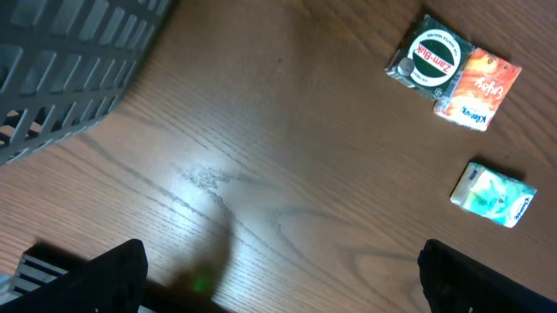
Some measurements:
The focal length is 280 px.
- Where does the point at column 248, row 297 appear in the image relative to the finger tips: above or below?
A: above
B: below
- B
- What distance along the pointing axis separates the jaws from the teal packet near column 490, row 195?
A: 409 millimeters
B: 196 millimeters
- B
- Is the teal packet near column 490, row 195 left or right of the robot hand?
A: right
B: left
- A
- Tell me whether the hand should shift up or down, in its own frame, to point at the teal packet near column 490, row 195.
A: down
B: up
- A
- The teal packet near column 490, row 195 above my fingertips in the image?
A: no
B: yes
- B
